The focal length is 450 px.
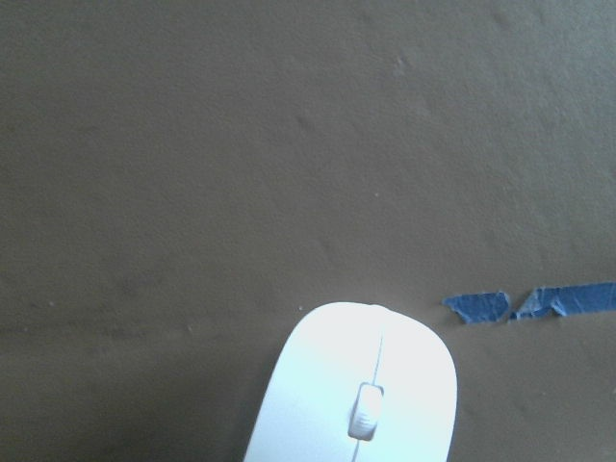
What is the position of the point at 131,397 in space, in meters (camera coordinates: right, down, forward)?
(-0.056, 0.051, 0.141)

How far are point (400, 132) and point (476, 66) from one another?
0.031m

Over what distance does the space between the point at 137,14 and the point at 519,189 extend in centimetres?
12.7

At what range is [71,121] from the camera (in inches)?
5.11

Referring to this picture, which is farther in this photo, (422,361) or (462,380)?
(462,380)

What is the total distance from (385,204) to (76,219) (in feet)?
0.307

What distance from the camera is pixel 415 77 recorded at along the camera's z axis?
13.7cm

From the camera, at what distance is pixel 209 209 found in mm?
136

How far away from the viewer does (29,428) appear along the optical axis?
0.139m

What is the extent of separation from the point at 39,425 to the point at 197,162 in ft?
0.316

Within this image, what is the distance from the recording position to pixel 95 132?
0.429 ft

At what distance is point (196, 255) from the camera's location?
0.137m

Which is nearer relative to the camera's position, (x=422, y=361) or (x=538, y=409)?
(x=422, y=361)

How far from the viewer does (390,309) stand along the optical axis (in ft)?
0.475

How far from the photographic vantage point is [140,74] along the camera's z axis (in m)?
0.130

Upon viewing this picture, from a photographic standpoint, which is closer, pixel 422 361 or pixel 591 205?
pixel 422 361

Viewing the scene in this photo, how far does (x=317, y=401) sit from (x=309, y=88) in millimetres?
89

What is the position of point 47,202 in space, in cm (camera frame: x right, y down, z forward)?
(-7.7, -0.9, 13.2)

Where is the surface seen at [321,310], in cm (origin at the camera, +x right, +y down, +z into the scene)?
(0.4, 2.1, 12.3)

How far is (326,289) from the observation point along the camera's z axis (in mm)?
142
